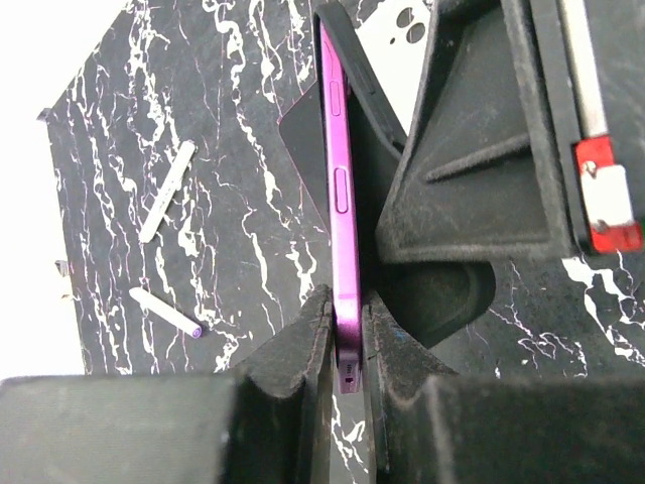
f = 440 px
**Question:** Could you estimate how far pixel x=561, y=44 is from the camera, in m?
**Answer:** About 0.07 m from the camera.

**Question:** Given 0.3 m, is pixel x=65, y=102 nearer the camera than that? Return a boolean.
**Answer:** false

